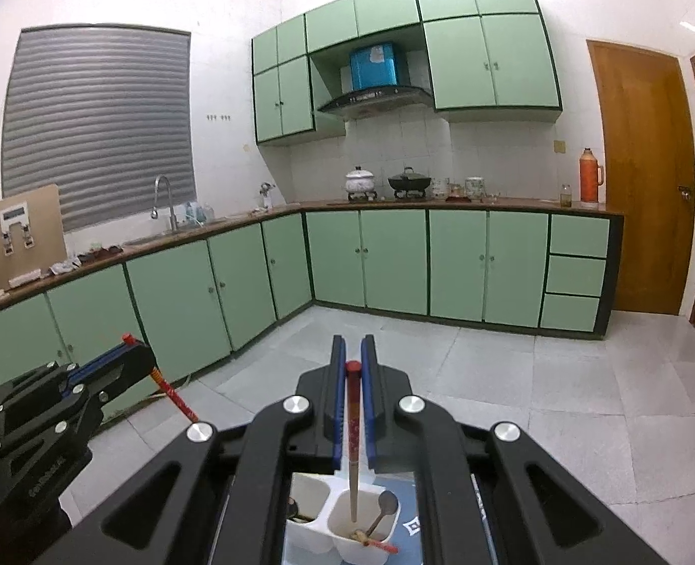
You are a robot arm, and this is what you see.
**what depth is the white two-compartment holder @ <346, 530> at
Answer in a sentence.**
The z-distance from the camera to the white two-compartment holder @ <346, 530> is 1 foot.

**Tell me if point <377, 270> is nearer to the camera than 5 feet.**
no

**I want to know how far point <546, 125> is from the camera. Answer in a sentence.**
From where the picture was taken, point <546, 125> is about 5 feet away.

**How much distance lies between point <593, 414> and the white two-compartment holder @ <346, 530>, point to point? Answer in a sentence.**
The vector from point <593, 414> to the white two-compartment holder @ <346, 530> has a length of 4 feet.

**Which one is closer up, point <444, 206> or point <593, 414>? Answer in a sentence.**
Point <444, 206> and point <593, 414> differ in depth, and the closer of them is point <593, 414>.

**Which one is less deep in the scene, point <145, 188> or point <490, 28>? Answer in a sentence.**
Of the two, point <145, 188> and point <490, 28>, the one nearest the camera is point <490, 28>.

**Please tell me the depth of point <492, 206> as seen from the camera. Answer in a sentence.**
The estimated depth of point <492, 206> from the camera is 5 feet.

